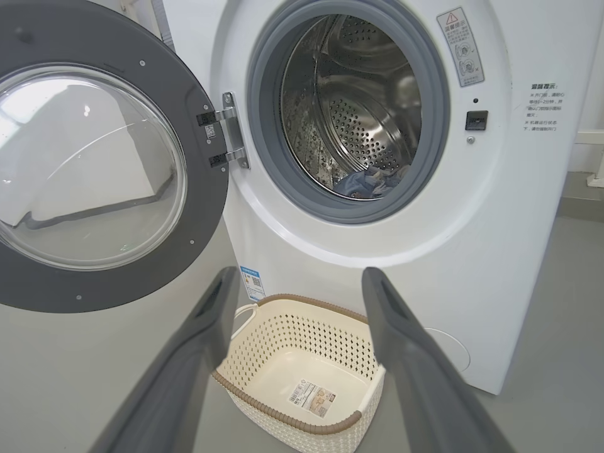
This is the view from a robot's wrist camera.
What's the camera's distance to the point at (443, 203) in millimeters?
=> 414 mm.
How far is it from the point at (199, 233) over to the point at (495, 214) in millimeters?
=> 454 mm.
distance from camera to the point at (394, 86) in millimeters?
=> 688 mm.
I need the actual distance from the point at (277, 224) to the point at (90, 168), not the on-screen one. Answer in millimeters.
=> 319 mm.
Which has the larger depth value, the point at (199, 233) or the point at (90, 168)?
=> The point at (199, 233).
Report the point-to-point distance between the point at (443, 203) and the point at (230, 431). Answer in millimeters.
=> 497 mm.
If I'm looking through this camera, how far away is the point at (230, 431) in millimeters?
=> 518 mm.
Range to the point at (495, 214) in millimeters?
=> 367 mm.
